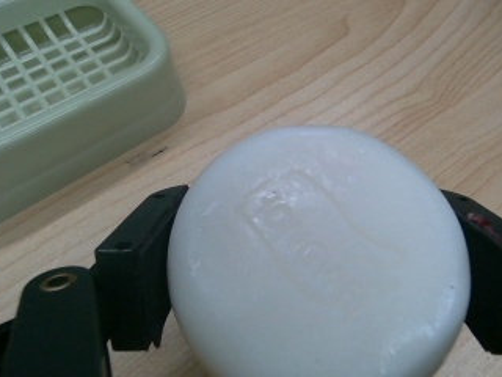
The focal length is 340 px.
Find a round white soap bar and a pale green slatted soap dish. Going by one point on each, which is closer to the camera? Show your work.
Round white soap bar: pixel (319, 270), depth ≈ 6.5 cm
Pale green slatted soap dish: pixel (60, 87), depth ≈ 14.8 cm
Depths: 6.5 < 14.8
Closer: round white soap bar
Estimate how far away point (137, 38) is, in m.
0.150
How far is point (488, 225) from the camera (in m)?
0.074
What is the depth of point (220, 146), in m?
0.157
